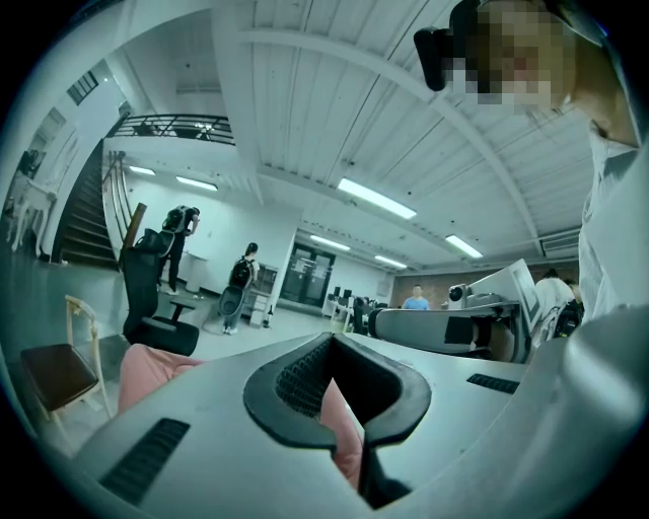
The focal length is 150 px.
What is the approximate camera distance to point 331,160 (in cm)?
205.0

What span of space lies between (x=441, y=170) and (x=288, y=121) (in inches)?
81.96

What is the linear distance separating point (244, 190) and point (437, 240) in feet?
16.175

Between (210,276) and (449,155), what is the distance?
184.04 inches

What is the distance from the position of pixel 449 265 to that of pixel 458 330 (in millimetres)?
5792

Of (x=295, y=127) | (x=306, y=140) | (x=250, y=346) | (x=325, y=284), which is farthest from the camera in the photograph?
(x=325, y=284)

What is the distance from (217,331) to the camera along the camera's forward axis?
6.449 feet

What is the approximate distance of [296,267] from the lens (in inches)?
187.33

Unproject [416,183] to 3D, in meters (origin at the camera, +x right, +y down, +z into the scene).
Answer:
(1.299, -1.143, 2.007)

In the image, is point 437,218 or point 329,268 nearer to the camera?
point 437,218

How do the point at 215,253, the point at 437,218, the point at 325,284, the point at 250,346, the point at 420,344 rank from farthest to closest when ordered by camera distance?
the point at 325,284 > the point at 215,253 > the point at 437,218 > the point at 250,346 > the point at 420,344

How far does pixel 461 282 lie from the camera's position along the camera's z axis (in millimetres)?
3846

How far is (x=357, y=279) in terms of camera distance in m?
5.017

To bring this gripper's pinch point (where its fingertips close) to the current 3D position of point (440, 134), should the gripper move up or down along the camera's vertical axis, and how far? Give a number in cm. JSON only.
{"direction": "up", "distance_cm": 140.5}

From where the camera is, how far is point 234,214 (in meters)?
3.249

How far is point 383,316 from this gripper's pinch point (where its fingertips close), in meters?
0.034

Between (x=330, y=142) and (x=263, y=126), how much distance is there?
96.2 centimetres

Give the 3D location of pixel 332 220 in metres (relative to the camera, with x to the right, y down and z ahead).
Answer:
(0.045, -1.032, 3.991)

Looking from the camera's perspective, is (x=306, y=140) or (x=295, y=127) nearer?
(x=295, y=127)

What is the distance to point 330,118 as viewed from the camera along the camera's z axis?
1.378 metres

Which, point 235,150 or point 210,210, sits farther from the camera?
point 210,210

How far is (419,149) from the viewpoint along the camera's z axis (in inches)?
57.17

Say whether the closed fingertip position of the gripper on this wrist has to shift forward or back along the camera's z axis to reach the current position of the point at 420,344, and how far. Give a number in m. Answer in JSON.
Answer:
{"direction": "back", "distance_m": 0.018}

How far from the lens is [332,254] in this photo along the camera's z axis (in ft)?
16.227

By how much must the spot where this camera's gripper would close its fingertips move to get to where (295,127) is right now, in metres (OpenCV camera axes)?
(-0.454, -1.747, 1.465)

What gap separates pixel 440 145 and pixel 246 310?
13.745 ft

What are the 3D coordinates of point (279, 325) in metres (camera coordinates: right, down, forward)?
(-1.204, 1.578, 3.340)
